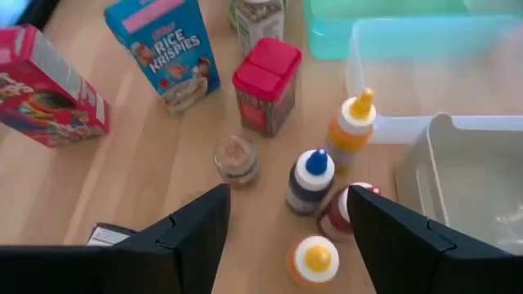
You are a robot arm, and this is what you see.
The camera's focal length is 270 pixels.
- Counting pixel columns from the left edge, does the yellow-capped bottle seen at (351, 126) sit in a lower-numbered column than the red-lidded jar seen at (264, 77)?
A. yes B. no
- B
- Would sliding the yellow-capped bottle seen at (351, 126) a little leftward in the image bring it nearer to the red-lidded jar seen at (264, 77)?
A. no B. yes
- B
- Which side of the photo, top or bottom, should a crop start from so that the white-capped spice jar seen at (260, 13) disappears before the red-lidded jar seen at (264, 77)?
A. bottom B. top
- B
